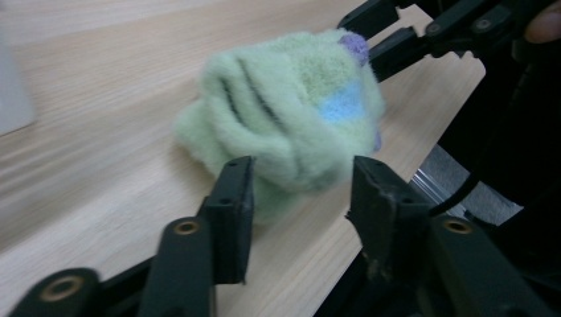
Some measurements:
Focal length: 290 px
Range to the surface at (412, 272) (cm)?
7.6 cm.
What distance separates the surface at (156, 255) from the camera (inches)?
2.4 in.
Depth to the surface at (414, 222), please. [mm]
72 mm.
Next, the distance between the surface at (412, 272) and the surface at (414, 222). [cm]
1.5 cm.
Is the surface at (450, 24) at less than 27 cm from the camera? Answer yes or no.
Yes.
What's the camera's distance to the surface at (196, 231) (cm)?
6.7 cm.
